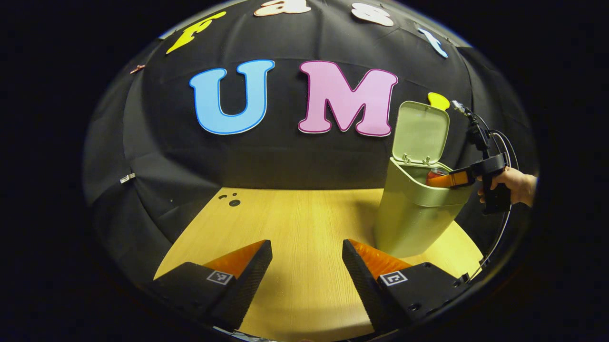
depth reading for pixel (x=324, y=221): 51.3 cm
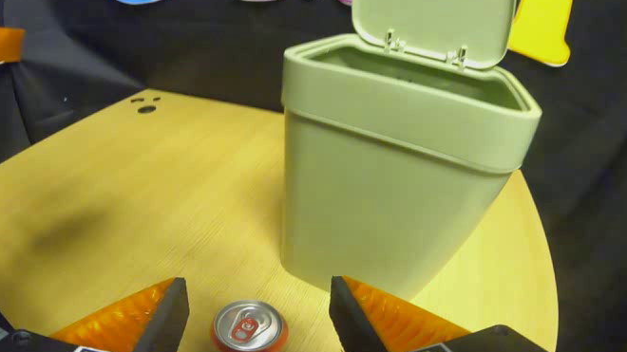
depth reading for the pale green garbage bin at (x=389, y=184): 22.4 cm
